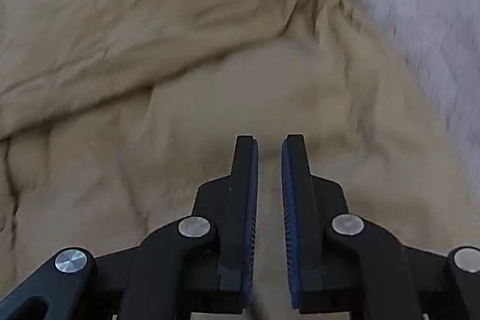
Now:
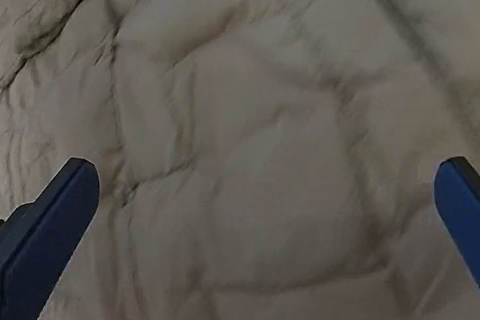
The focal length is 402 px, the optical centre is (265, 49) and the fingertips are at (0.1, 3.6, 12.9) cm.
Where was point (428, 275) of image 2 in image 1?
out of view
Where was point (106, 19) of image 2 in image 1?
[6, 189]
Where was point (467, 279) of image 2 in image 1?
out of view
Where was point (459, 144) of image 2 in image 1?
out of view
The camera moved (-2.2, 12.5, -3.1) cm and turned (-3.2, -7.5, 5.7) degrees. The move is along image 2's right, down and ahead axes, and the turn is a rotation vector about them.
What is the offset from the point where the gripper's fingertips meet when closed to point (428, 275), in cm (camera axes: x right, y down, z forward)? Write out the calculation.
In image 1: out of view, so can't triangulate
Depth by eye ≈ 12.4 cm
Right of the camera ≈ 6.1 cm
Down from the camera ≈ 8.5 cm
From the fingertips = (right, down, depth) - fingertips = (6.1, 8.5, 12.4) - (0.1, 3.6, 12.9) = (6.0, 4.9, -0.5) cm
Between the fingers? no
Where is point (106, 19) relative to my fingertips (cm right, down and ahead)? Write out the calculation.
In image 1: (6, 189)
Lens distortion: too large to triangulate
Depth by eye ≈ 28.4 cm
Right of the camera ≈ -11.9 cm
Down from the camera ≈ -2.3 cm
From the fingertips = (right, down, depth) - fingertips = (-11.9, -2.3, 28.4) - (0.1, 3.6, 12.9) = (-12.0, -5.9, 15.5) cm
Between the fingers? no
